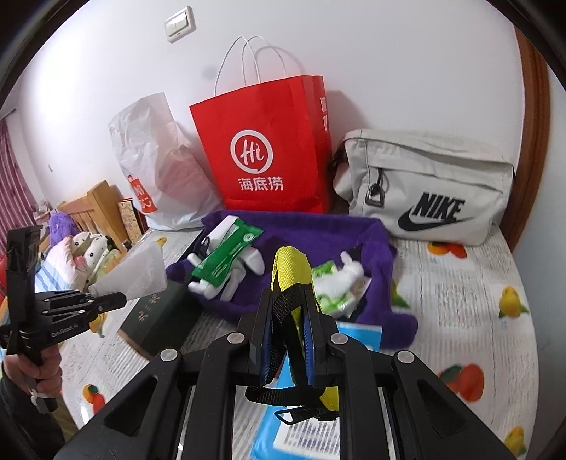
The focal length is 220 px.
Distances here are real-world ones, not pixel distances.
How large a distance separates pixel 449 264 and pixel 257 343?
0.35 metres

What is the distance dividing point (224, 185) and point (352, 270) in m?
0.32

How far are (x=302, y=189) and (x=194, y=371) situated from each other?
1.143ft

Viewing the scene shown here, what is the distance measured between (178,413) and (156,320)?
23.7cm

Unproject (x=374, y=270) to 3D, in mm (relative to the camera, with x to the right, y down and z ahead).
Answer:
(117, 41, 277)

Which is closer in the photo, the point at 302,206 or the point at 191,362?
the point at 191,362

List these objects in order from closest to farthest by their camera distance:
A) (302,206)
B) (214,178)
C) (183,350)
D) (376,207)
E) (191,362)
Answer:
1. (191,362)
2. (183,350)
3. (376,207)
4. (302,206)
5. (214,178)

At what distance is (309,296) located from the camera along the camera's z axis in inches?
4.14

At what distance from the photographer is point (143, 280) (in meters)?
0.21

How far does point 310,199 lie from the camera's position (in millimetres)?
387

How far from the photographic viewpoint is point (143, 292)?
0.21 meters

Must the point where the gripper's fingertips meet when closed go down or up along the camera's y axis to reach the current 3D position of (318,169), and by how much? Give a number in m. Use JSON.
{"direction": "up", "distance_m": 0.157}

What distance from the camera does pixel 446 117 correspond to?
0.978ft

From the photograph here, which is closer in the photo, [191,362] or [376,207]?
[191,362]

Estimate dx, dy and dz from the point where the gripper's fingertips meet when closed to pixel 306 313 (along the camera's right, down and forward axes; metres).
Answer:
(0.007, -0.003, -0.032)

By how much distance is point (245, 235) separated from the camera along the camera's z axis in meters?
0.35

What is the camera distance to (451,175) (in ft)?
0.86

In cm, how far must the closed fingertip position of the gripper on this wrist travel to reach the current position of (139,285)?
19.3

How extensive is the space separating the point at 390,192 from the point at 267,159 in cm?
21.2

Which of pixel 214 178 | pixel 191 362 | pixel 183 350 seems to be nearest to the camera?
pixel 191 362

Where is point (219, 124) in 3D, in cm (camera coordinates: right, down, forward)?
(-12.4, -21.0, 33.9)

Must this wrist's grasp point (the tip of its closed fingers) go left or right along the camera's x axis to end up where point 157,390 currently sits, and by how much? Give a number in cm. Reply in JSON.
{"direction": "left", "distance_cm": 4.0}

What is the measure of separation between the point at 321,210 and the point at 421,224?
18.4cm

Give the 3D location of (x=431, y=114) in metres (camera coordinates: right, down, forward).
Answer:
(0.286, -0.251, 0.310)

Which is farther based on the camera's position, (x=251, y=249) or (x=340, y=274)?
(x=251, y=249)

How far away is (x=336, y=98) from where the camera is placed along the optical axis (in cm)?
35.9

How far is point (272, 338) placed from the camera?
98 millimetres
